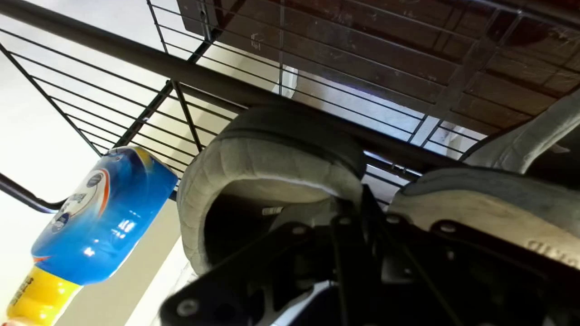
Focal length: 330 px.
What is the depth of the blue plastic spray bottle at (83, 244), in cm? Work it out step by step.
True span ≈ 8.5 cm
Edge pixels: (51, 220), (117, 270)
Span in the image = sqrt((117 - 51)^2 + (270 - 220)^2) = 83 px
Depth = focal length * true span / span in the image = 330 * 8.5 / 83 = 33.8 cm
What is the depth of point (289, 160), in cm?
14.9
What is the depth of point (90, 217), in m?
0.33
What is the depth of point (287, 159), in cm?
14.9
